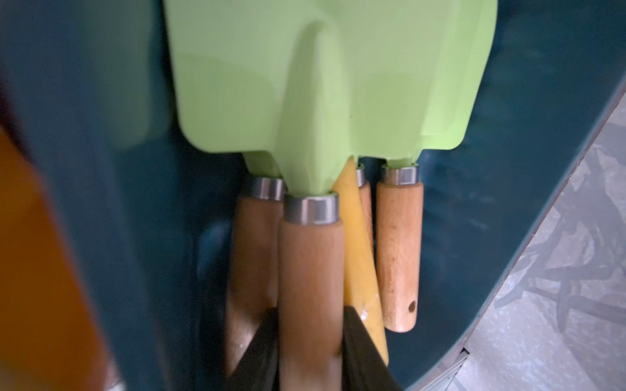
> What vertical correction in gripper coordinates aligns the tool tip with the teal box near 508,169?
up 46 millimetres
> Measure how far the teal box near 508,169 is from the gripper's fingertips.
124 millimetres
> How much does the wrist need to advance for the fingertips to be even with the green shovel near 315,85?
6 millimetres
